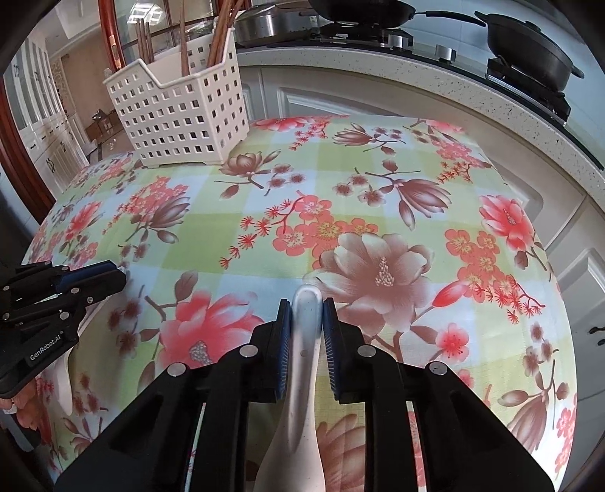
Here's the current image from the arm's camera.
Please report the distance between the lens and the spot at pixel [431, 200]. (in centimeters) 18.0 cm
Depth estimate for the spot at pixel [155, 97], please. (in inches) 6.4 in
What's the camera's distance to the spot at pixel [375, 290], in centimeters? 13.6 cm
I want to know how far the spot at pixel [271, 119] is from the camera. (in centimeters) 29.5 cm
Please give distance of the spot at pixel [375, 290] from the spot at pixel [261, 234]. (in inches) 3.5 in
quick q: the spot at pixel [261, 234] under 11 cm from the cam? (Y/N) N
